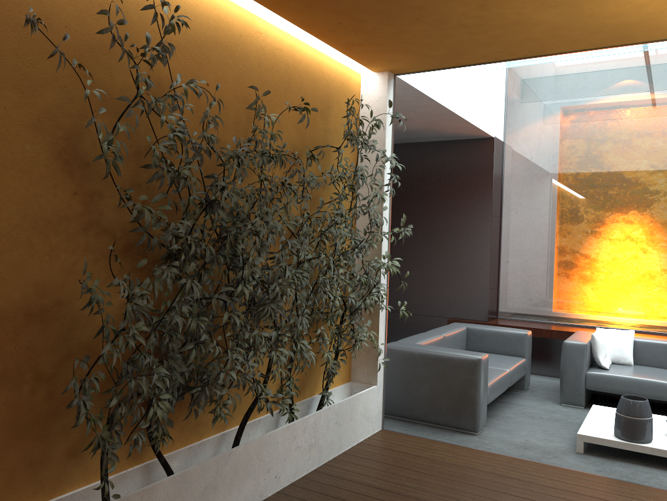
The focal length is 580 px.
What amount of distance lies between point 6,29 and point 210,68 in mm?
1183

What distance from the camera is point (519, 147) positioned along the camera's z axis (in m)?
7.79

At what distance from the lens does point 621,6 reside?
3.35 meters

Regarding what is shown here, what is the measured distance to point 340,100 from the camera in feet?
15.1

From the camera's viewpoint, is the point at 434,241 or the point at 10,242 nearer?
the point at 10,242

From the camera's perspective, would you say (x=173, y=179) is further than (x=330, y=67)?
No

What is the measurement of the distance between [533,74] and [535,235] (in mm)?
2155

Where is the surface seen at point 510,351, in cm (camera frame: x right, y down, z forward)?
(196, 112, 639)

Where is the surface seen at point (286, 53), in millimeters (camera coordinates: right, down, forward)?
(-319, -1345, 3956)

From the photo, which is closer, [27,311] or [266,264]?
[27,311]

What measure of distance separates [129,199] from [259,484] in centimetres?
187

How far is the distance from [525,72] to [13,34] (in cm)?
683

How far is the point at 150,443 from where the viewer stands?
2986mm

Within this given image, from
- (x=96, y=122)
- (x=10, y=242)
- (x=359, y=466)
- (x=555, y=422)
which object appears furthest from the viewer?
(x=555, y=422)

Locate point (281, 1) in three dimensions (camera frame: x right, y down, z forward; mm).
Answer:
(-309, -1481, 3442)

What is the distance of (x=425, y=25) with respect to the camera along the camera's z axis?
373 centimetres

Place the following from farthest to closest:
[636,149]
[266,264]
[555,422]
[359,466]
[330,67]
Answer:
[636,149] → [555,422] → [330,67] → [359,466] → [266,264]

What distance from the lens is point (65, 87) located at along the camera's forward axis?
2548mm

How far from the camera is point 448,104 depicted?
600cm

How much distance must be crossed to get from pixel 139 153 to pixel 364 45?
200cm

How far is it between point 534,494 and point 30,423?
297 centimetres

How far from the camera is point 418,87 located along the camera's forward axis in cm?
531

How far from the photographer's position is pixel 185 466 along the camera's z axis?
324 centimetres
